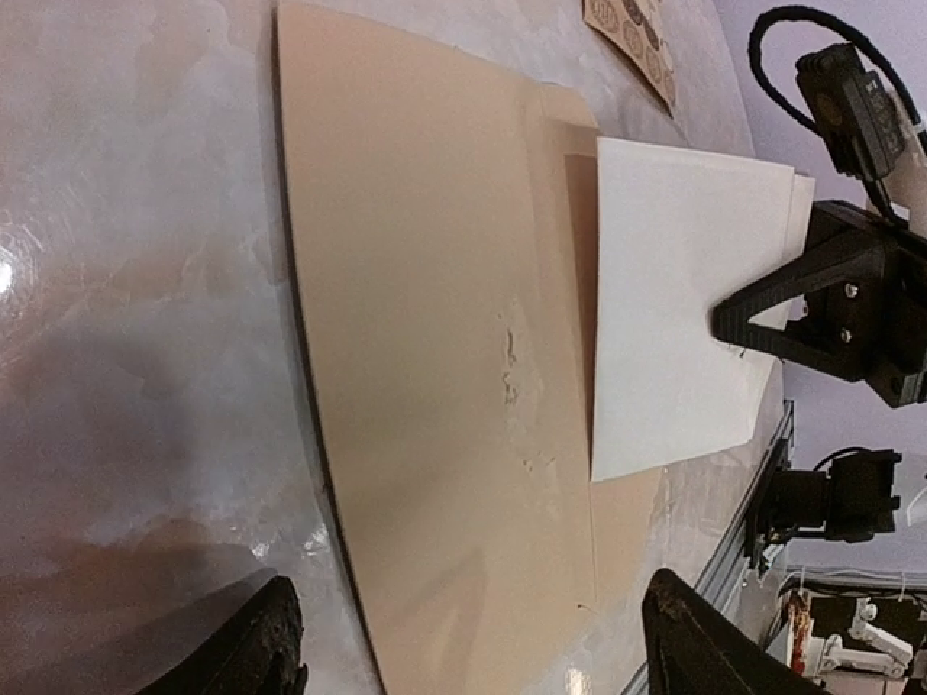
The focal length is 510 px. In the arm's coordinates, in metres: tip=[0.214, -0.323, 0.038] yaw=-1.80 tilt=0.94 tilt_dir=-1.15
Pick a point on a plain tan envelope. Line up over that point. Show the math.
Plain tan envelope: pixel (442, 167)
Going straight down, the gripper lands at: (370, 562)
Error right in the image: about 0.026 m
Error up in the image: about 0.105 m
Image right, in the arm's axes = (cos(yaw), sin(yaw)) = (cos(-1.80), sin(-1.80)) = (-0.227, -0.974)
Image up, in the arm's axes = (-sin(yaw), cos(yaw)) = (0.974, -0.227)
Move = error right * image right + error up * image up = 0.026 * (-0.227, -0.974) + 0.105 * (0.974, -0.227) = (0.096, -0.049) m
New position = tip + move = (0.214, -0.323) + (0.096, -0.049) = (0.310, -0.372) m
Distance to move = sqrt(0.096^2 + (-0.049)^2) = 0.108 m
Lined up to begin with (within 0.02 m)? 0.108 >= 0.02, so no
